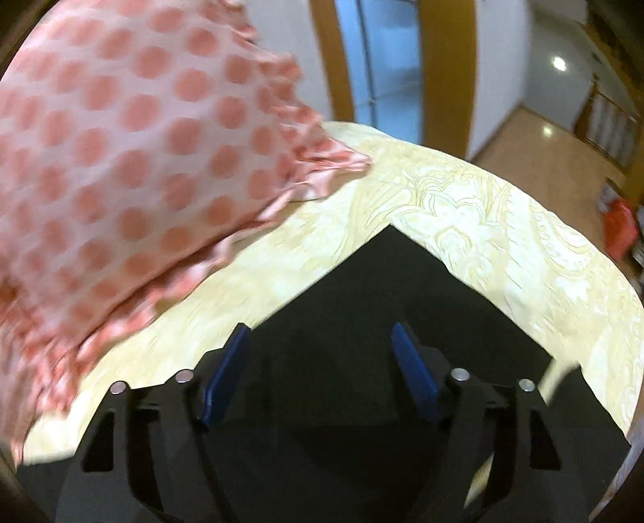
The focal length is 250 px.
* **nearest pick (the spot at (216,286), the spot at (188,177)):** the spot at (188,177)
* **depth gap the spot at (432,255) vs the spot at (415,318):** 2.5 cm
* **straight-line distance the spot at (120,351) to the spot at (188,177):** 17.4 cm
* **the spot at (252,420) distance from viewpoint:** 12.7 cm
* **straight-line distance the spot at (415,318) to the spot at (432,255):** 5.4 cm
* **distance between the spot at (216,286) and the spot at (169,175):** 9.7 cm
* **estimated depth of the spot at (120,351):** 16.8 cm
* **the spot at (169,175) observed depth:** 15.0 cm
